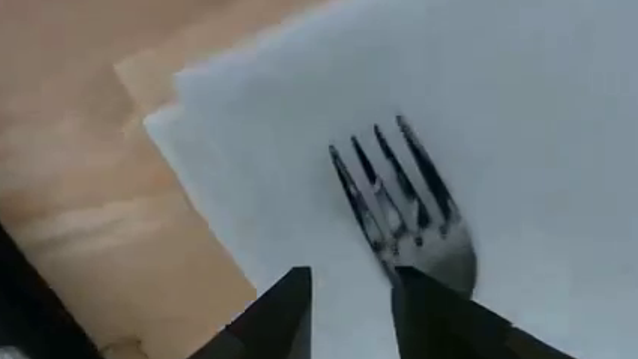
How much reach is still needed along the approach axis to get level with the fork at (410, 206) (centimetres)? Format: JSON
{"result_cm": 2}

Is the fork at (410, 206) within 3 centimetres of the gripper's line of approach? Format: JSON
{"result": true}

